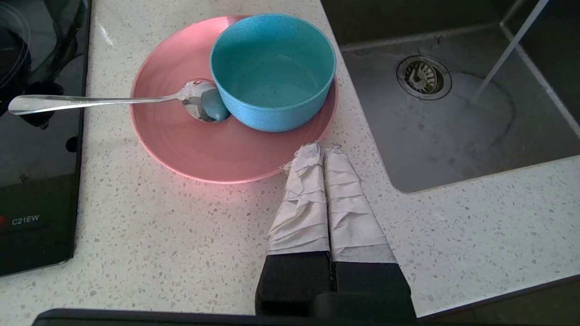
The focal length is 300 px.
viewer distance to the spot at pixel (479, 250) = 25.6 centimetres
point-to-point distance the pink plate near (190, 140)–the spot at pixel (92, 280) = 14.4 centimetres
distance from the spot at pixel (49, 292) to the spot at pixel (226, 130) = 20.1 centimetres
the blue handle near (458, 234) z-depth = Not in frame
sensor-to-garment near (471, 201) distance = Garment not found
